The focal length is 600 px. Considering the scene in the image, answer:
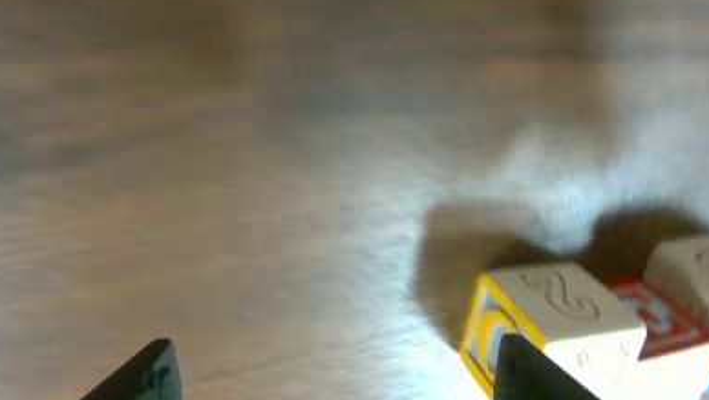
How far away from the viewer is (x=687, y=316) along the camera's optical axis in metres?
0.171

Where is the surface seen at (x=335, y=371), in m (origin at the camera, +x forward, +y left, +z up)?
(0.161, 0.005, -0.045)

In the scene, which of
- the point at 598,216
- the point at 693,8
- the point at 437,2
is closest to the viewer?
the point at 437,2

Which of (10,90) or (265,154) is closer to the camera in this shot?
(10,90)

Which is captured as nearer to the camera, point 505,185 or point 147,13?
point 147,13

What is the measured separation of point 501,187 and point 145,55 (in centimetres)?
9.1

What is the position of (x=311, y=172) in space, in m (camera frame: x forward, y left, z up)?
(0.130, 0.010, 0.006)

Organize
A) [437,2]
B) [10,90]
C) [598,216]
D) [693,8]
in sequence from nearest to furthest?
1. [10,90]
2. [437,2]
3. [693,8]
4. [598,216]

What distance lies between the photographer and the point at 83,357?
5.22 inches

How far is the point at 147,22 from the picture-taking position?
0.105 m

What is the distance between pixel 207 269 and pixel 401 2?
0.071 meters

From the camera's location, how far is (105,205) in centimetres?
11.8

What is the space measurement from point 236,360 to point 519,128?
9.0 cm

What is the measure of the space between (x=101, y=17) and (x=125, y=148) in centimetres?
2.5

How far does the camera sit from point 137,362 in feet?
0.275

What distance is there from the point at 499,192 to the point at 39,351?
11.3 cm

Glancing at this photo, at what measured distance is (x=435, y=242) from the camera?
0.152 meters

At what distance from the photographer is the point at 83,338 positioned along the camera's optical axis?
13.0cm

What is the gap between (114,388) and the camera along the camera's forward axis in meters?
0.076

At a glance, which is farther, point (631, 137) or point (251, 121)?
point (631, 137)

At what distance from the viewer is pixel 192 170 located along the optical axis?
0.396 ft

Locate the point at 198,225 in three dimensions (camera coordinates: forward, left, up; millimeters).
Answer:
(127, 34, -5)
